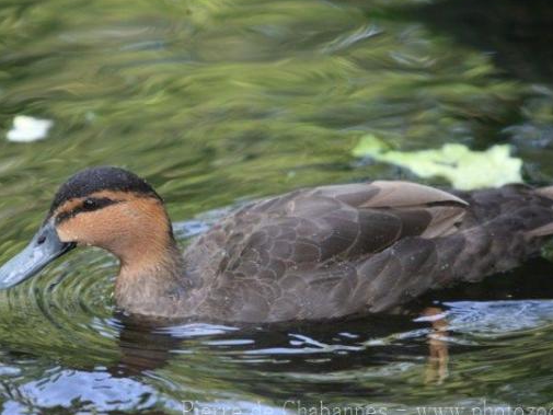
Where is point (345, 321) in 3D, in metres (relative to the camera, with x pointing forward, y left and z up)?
(8.57, -0.45, -0.75)

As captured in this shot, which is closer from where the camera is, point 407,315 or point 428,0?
point 407,315

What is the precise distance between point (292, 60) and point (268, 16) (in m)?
1.20

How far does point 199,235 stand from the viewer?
364 inches

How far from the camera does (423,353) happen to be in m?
8.02

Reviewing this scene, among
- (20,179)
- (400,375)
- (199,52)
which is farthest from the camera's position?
(199,52)

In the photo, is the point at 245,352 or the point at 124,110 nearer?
the point at 245,352

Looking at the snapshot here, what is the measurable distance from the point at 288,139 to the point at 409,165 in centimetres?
107

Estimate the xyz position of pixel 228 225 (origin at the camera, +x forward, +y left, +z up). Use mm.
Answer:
(8921, 331, -120)

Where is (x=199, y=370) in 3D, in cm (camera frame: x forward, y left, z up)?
(780, 46, -98)

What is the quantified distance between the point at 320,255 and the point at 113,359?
1562 millimetres

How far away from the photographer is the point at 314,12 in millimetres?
13260

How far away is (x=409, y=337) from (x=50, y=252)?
2394 mm

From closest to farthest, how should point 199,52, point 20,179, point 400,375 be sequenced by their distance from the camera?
point 400,375, point 20,179, point 199,52

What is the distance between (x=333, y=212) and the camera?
8.76 meters

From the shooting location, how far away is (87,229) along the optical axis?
8.61m

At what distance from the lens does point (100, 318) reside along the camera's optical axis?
8.71 metres

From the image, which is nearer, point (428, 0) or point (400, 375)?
point (400, 375)

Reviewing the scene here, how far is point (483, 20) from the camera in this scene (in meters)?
12.9

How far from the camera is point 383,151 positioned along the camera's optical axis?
34.3 ft

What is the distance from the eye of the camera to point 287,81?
11.6m

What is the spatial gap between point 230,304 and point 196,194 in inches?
66.0

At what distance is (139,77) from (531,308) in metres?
4.80
